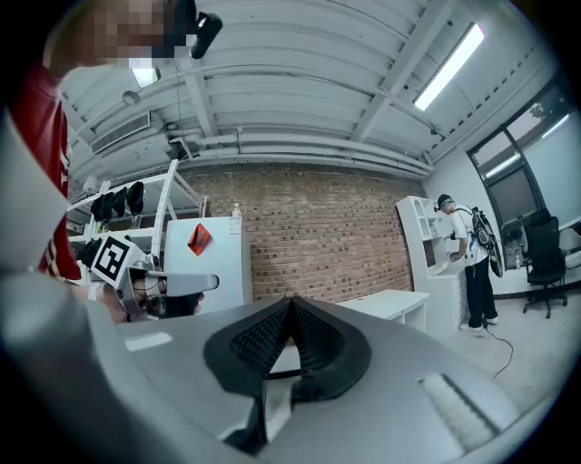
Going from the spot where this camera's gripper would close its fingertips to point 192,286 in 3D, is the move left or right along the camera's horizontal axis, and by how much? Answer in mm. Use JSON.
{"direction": "left", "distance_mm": 138}

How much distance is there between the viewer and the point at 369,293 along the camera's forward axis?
140.0 cm

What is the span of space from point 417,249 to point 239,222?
2094mm

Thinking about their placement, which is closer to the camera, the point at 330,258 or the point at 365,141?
the point at 330,258

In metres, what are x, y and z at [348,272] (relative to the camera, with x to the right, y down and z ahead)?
(0.625, 0.476, 1.438)

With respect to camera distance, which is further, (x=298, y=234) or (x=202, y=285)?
(x=298, y=234)

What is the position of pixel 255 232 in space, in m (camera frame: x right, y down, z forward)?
(-0.391, 0.025, 1.417)

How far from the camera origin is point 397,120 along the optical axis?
4.388 feet

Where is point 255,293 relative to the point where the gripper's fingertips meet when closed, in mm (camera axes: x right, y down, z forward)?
(-355, 568, 1141)

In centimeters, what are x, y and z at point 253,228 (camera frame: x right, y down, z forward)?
(-41.3, -1.4, 142.6)

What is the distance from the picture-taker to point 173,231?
707 millimetres

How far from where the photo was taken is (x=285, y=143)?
1.483 m

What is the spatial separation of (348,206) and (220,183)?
5.366 ft

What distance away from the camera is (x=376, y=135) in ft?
5.396

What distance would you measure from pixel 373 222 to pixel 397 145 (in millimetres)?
1524

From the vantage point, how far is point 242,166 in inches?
64.26

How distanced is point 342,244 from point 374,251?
0.462m

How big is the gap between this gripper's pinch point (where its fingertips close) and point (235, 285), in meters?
0.714

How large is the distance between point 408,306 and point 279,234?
53.53 inches

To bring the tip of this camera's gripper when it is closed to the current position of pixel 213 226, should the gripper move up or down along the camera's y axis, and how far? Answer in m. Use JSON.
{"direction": "up", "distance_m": 0.077}

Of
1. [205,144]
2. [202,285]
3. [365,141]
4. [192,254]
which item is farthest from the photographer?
[365,141]

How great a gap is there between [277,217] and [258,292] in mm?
814

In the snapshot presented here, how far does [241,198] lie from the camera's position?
4.936 feet

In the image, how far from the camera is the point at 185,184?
100.2 cm

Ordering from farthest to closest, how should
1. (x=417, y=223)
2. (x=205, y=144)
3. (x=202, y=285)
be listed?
(x=417, y=223) > (x=205, y=144) > (x=202, y=285)

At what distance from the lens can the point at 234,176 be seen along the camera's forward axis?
1.573 metres

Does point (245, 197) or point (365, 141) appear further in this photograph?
point (365, 141)
